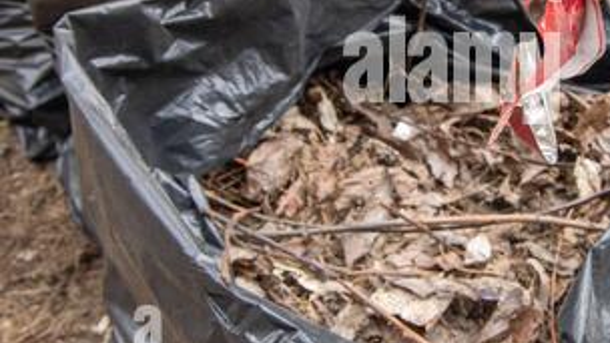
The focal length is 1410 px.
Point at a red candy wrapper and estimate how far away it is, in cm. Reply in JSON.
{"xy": [554, 29], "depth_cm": 73.1}
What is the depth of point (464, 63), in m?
1.02
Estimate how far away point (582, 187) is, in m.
0.93
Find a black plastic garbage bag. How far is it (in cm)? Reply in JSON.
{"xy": [275, 69], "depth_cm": 94.7}
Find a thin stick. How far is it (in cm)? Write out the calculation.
Position in the image: (442, 225)
Edges: (261, 233), (602, 225)
Apparent size = sqrt((602 - 261)**2 + (233 - 225)**2) = 341 px
True size ~ 21.2 cm
Depth = focal length * true size / apparent size = 1410 * 21.2 / 341 = 87.7 cm
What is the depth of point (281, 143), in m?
0.96
